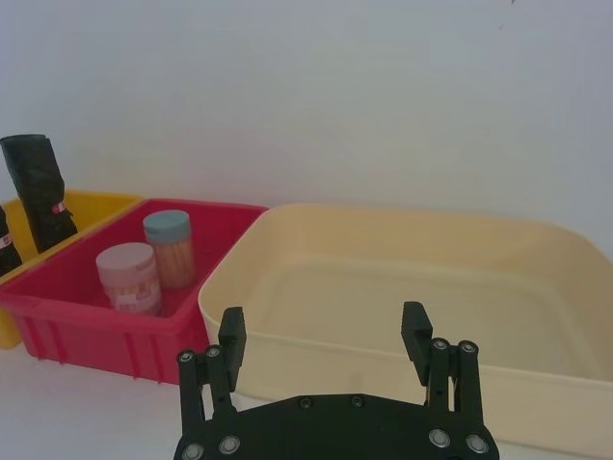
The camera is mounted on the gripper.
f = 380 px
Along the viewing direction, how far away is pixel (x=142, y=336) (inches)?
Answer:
Approx. 11.4 inches.
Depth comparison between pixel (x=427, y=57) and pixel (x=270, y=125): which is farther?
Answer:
Pixel (x=270, y=125).
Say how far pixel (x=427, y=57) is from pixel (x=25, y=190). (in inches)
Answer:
Approx. 18.8 inches.
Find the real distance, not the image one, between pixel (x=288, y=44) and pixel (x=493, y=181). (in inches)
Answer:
Approx. 11.6 inches.
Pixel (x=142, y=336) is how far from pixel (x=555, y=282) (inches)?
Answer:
Approx. 17.1 inches.
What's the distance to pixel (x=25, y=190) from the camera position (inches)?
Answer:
Approx. 17.0 inches.
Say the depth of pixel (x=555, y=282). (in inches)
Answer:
Approx. 16.9 inches.
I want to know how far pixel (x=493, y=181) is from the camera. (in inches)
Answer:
Approx. 17.9 inches.
